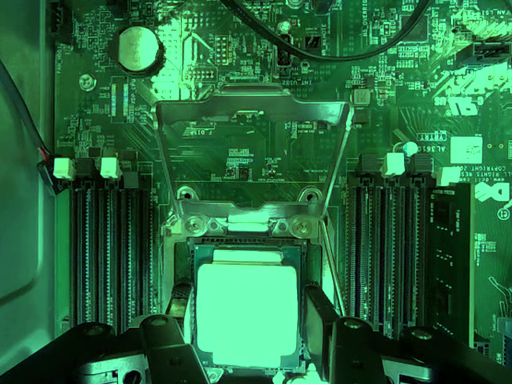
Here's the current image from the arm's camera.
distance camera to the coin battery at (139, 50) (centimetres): 16
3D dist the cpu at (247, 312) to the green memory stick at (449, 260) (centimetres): 8
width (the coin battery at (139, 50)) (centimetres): 2
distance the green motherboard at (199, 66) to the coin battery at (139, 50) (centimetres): 3
